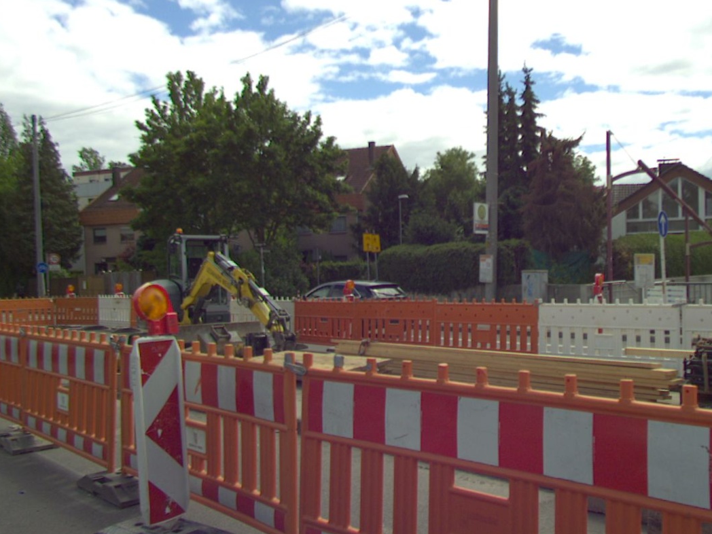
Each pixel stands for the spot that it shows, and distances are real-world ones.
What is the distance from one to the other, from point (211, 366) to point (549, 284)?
12.2m

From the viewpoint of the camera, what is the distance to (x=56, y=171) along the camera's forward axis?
178 feet

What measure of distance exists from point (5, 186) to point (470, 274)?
50.3 m

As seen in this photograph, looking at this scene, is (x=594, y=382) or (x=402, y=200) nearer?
(x=594, y=382)

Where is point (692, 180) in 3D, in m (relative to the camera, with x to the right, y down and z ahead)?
(19.38, -4.86, 37.65)

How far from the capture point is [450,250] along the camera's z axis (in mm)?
22379

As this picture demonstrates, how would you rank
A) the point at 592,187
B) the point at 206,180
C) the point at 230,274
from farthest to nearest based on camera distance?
the point at 206,180, the point at 592,187, the point at 230,274

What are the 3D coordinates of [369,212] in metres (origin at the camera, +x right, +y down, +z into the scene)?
(0.93, -3.27, 42.30)

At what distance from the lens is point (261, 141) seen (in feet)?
97.6

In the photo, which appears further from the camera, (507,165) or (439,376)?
(507,165)

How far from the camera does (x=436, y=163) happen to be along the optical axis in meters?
56.2

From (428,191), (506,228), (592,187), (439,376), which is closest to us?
(439,376)

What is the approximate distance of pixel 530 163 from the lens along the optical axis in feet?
75.4

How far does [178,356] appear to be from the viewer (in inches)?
525

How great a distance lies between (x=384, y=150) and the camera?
167 ft

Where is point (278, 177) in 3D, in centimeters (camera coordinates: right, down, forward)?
(-321, -368, 2913)

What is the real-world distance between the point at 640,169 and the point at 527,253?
4.36 meters

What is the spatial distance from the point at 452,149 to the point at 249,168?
93.7 feet

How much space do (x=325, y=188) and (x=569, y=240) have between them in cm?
1235

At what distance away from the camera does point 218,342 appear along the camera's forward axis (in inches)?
482

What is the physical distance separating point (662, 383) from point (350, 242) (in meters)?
40.0

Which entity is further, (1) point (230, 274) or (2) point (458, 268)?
(2) point (458, 268)

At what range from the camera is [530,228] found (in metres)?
22.8
